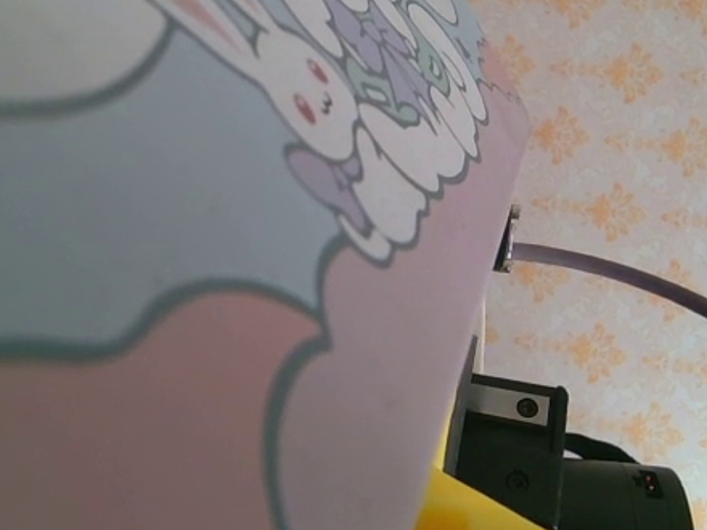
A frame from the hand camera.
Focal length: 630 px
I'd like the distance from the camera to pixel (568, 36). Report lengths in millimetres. approximately 660mm
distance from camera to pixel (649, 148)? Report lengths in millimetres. approximately 647mm
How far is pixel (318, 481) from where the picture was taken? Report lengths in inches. approximately 2in
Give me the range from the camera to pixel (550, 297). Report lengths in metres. approximately 0.66m
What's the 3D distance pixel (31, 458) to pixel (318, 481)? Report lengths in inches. approximately 1in
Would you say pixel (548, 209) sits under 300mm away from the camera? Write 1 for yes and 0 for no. 0
